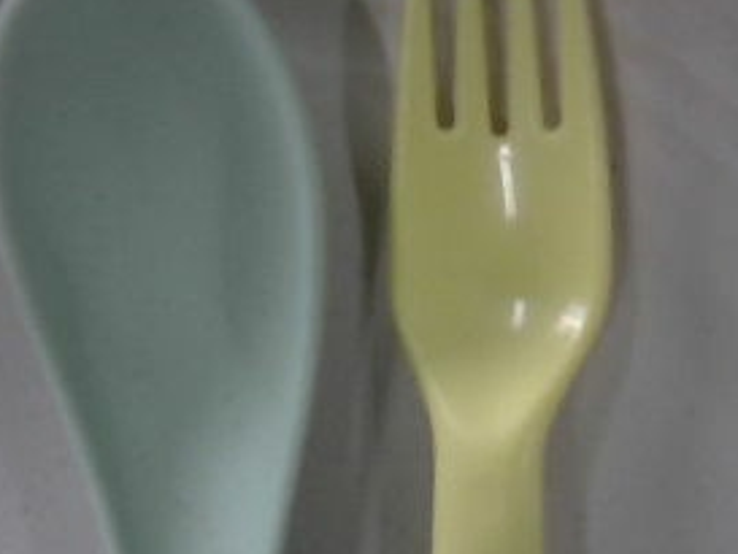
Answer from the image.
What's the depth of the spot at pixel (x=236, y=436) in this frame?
5.6 in
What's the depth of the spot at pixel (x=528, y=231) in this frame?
5.5 in
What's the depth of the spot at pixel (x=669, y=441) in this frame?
5.8 in
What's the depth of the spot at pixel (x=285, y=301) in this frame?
5.6 in
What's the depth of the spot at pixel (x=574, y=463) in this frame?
5.8 in
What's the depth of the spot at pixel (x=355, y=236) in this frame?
5.9 in
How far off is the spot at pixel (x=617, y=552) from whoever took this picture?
5.9 in
